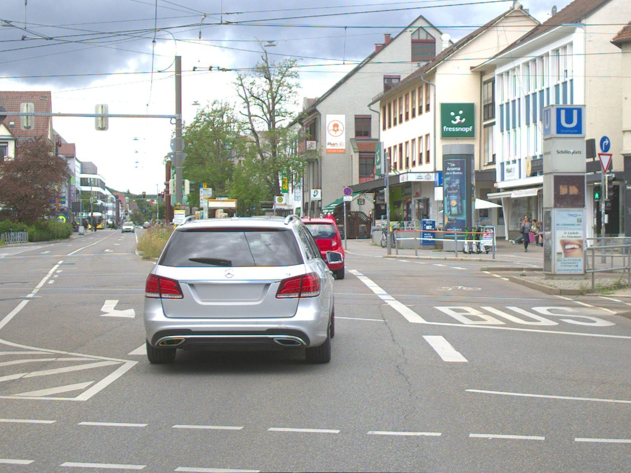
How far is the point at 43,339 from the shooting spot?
16.6m

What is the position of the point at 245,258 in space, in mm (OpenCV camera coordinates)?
(-640, 201, 12316)

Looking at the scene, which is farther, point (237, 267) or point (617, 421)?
point (237, 267)

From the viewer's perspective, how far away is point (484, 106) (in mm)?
77403

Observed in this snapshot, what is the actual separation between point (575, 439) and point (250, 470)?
2414 millimetres

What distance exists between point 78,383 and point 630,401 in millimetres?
4844

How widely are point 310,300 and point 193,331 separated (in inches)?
42.9

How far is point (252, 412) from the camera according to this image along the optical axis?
1046cm

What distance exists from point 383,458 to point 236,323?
389 cm

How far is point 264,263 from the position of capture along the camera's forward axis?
1224 centimetres

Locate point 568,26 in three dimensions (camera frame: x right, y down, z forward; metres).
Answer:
(11.51, -9.47, 61.42)

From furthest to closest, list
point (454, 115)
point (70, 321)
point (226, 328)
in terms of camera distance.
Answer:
1. point (454, 115)
2. point (70, 321)
3. point (226, 328)

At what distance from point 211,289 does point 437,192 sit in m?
67.2

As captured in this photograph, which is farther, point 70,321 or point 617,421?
point 70,321

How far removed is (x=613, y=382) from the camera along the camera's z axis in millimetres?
12358

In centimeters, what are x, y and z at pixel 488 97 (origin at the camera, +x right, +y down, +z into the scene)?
(994, -791, 7758)

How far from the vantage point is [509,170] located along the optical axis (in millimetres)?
74175

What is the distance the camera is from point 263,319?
1220cm

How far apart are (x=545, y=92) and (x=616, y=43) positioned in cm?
755

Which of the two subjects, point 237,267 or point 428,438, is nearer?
point 428,438

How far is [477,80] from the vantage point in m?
77.6

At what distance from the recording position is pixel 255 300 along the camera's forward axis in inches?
485

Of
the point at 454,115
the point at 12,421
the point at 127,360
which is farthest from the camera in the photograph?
the point at 454,115
